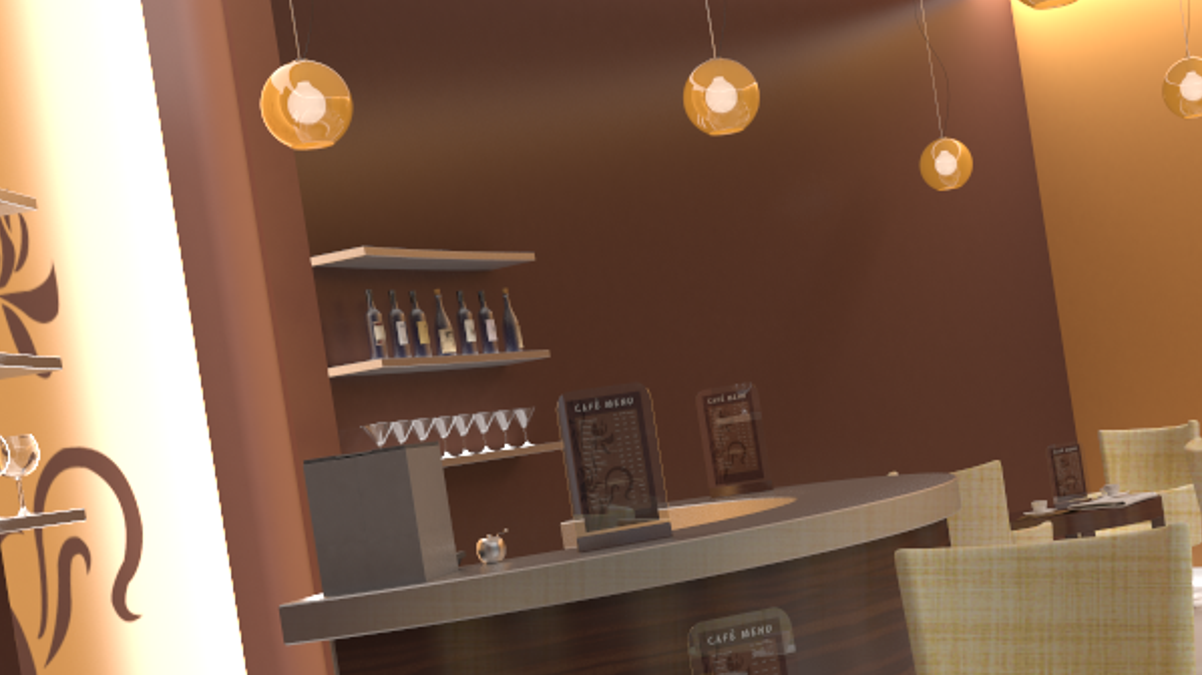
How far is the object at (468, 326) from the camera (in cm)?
780.2
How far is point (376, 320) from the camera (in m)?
7.147
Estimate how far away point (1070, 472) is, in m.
9.165
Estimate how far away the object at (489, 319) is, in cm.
794.4
